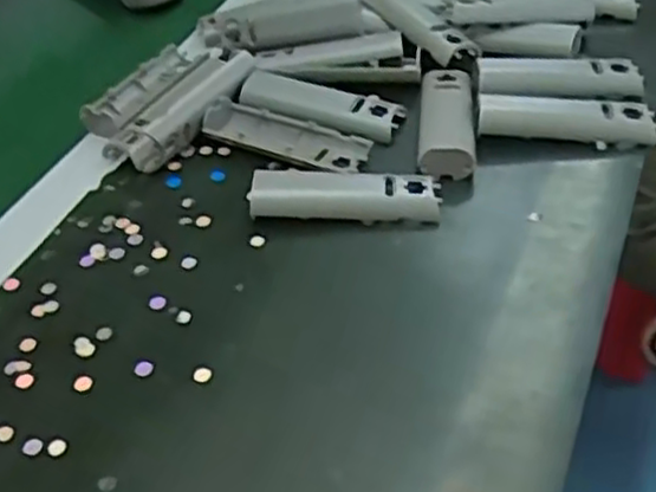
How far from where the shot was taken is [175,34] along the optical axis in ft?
2.452

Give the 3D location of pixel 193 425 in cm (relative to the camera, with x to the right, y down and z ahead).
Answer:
(-6.0, 8.0, 37.5)

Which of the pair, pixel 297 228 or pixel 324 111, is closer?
pixel 297 228

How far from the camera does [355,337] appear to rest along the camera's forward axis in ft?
1.316

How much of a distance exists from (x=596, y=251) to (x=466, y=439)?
0.137 meters

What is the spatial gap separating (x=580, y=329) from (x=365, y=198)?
0.444ft

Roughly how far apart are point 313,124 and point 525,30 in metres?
0.175

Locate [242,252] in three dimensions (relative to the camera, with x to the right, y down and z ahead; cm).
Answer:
(-4.7, 0.4, 46.2)

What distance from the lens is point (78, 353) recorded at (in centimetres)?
41.4

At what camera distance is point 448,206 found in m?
0.485

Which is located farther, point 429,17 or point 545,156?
point 429,17

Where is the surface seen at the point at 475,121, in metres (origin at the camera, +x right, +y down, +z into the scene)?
(0.091, -0.077, 0.523)

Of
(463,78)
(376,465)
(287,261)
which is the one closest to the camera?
(376,465)

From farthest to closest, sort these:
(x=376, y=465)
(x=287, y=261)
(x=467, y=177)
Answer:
1. (x=467, y=177)
2. (x=287, y=261)
3. (x=376, y=465)

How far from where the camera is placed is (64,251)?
470 mm

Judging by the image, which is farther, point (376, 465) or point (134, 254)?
point (134, 254)

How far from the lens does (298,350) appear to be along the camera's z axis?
40.1 cm

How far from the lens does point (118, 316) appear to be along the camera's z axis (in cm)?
42.9

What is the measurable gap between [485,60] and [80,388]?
33.1 cm

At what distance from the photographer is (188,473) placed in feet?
1.165

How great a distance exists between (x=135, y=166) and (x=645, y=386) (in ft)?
3.391

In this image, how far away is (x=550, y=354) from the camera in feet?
1.288

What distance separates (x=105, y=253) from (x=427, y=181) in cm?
18.5
